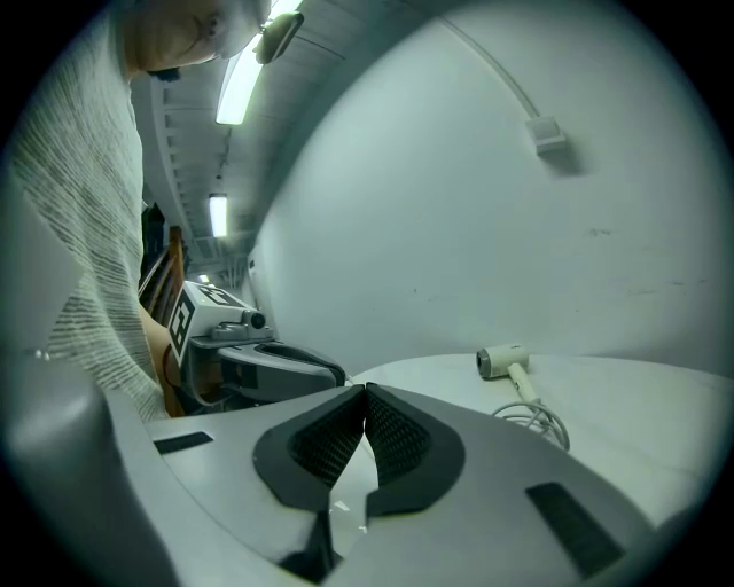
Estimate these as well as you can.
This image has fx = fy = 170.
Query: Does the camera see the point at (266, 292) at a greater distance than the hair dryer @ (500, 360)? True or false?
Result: True
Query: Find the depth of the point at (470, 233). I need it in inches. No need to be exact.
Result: Approximately 18 inches
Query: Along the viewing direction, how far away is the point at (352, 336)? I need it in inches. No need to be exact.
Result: Approximately 38 inches
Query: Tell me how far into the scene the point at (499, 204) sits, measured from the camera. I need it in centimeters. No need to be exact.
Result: Approximately 38 centimeters
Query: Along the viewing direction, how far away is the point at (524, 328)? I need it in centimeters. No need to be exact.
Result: Approximately 38 centimeters
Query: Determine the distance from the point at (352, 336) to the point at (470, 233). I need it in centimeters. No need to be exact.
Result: Approximately 78 centimeters
